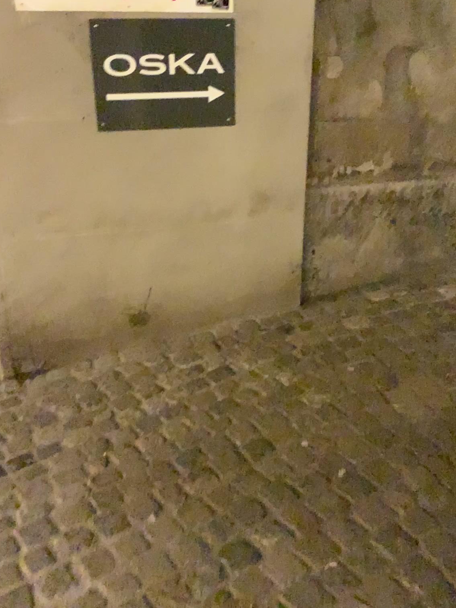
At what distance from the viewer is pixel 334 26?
269 centimetres

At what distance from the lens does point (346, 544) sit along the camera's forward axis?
1728mm

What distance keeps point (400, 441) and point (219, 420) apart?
63 cm

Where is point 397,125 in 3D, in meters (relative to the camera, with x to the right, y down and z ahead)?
(0.79, -0.83, 2.96)

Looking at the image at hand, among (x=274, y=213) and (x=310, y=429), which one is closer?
(x=310, y=429)

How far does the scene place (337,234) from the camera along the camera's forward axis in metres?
3.07

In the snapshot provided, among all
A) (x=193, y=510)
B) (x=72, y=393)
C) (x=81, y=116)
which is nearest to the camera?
(x=193, y=510)

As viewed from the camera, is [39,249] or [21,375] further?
[21,375]

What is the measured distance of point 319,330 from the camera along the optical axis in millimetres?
2881

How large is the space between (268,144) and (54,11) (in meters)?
0.97

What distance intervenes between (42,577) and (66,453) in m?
0.55

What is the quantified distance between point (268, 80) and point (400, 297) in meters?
1.22

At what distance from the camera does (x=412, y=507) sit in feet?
6.02

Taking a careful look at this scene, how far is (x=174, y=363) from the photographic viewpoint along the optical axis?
2.73 meters

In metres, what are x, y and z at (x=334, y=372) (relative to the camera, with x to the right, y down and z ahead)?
(0.43, 0.27, 2.57)

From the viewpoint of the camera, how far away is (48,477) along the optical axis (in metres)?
2.09

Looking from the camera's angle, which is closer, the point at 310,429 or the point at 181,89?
the point at 310,429

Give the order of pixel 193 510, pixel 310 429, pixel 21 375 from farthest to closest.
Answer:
pixel 21 375, pixel 310 429, pixel 193 510

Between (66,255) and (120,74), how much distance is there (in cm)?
75

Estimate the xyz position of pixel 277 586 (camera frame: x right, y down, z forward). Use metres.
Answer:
(0.12, 0.70, 1.61)

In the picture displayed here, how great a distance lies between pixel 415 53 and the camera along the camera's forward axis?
285cm

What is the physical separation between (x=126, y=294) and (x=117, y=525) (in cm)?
114

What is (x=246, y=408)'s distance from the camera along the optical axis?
238 cm
